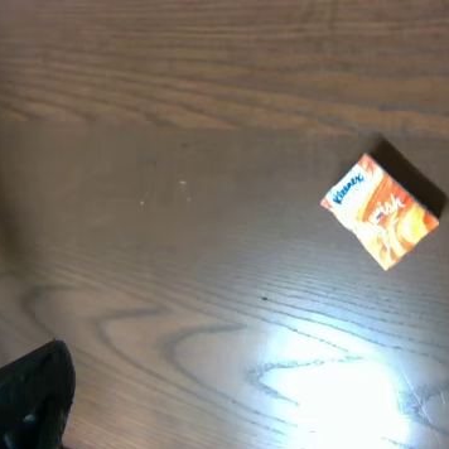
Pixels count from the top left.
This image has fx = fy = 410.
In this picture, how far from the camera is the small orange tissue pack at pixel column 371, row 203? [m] 0.295
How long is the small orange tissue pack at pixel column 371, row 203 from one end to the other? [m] 0.070
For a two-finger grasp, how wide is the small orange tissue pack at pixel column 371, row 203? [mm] 47
